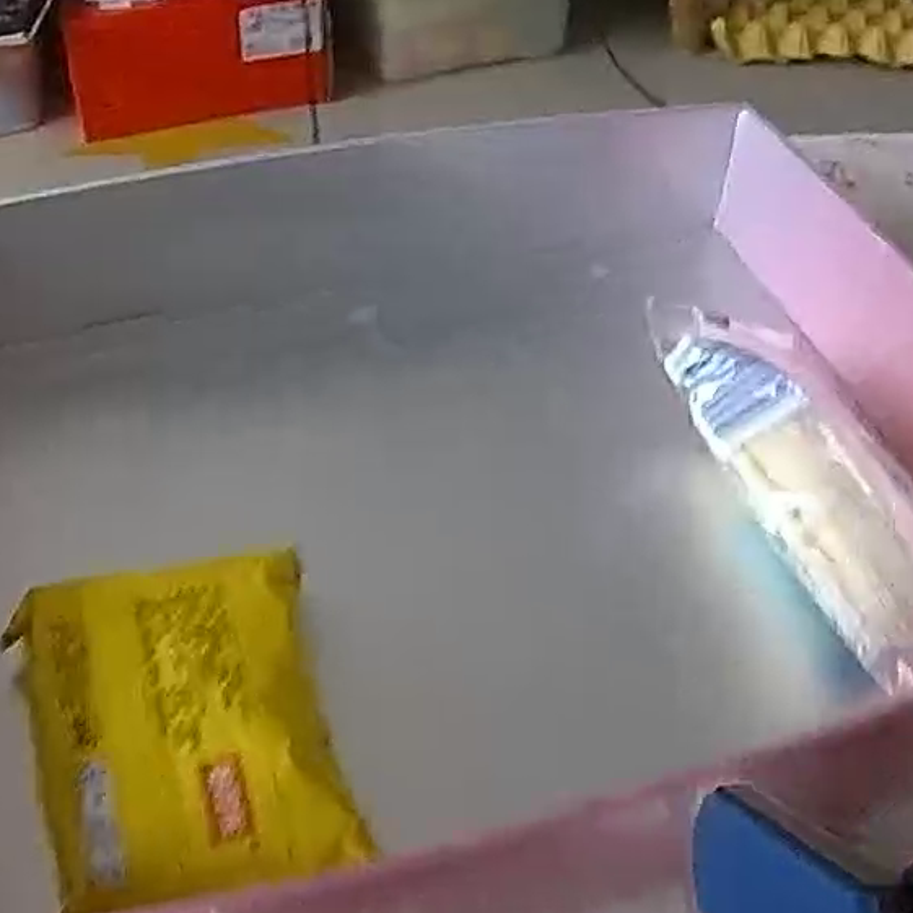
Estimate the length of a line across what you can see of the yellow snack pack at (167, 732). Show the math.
Physical span ≈ 5.3 cm
Opposite edges: (33, 761), (319, 701)
Apparent span = √((319 − 33)² + (761 − 701)²) = 292 px
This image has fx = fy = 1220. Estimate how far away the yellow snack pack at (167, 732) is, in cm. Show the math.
Distance = focal length × physical span / apparent span = 1220 × 5.3 / 292 = 22.1 cm
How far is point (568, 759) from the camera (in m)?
0.234
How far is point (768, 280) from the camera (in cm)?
33.4
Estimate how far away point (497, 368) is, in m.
0.311
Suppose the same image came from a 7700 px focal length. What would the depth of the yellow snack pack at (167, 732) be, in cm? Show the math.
Distance = focal length × physical span / apparent span = 7700 × 5.3 / 292 = 139.8 cm
